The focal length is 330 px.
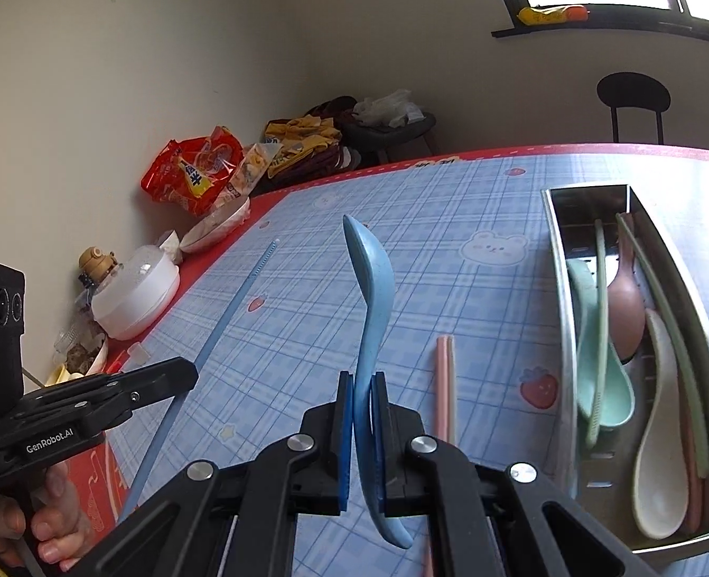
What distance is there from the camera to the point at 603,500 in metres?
0.098

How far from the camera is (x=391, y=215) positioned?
1.367 feet

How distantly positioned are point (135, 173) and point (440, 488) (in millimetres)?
975

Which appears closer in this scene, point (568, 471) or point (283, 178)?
point (568, 471)

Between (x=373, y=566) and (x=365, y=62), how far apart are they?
1414mm

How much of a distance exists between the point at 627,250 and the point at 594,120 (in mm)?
997

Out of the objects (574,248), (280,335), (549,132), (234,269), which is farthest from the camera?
(549,132)

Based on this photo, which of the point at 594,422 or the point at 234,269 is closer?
the point at 594,422

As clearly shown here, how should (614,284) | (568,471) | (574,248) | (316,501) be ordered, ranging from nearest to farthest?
1. (316,501)
2. (568,471)
3. (614,284)
4. (574,248)

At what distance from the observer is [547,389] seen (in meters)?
0.163

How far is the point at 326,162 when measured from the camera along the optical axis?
34.34 inches

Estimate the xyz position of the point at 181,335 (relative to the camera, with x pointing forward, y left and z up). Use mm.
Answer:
(419, 250, -66)

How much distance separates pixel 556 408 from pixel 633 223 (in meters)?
0.183

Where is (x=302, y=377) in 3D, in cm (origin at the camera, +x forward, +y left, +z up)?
(26.0, 4.3, -7.4)

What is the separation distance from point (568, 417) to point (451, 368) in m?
0.095

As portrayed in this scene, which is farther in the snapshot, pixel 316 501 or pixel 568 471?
pixel 568 471

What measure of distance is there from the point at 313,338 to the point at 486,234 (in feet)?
0.645

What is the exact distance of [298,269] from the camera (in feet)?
1.336

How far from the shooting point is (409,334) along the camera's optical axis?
0.249 metres

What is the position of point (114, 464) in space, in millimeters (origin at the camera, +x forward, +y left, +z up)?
(265, 288, -206)

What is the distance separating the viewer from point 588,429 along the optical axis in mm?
113

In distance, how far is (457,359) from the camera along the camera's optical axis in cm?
21.1

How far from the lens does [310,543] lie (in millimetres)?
148
